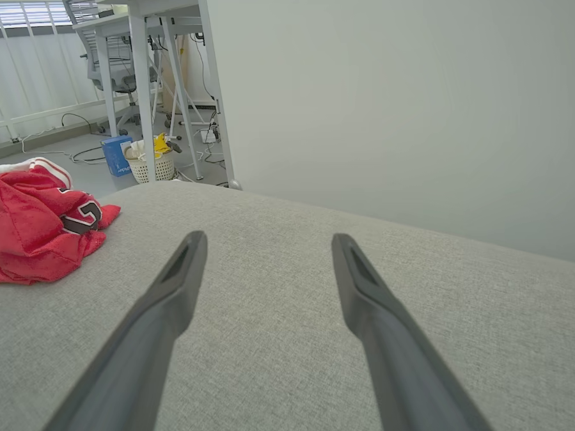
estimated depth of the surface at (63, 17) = 240 cm.
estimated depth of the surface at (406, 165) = 57 cm.
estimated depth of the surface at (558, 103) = 42 cm.
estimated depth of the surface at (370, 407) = 19 cm.
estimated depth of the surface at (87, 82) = 272 cm.
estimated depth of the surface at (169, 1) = 82 cm.
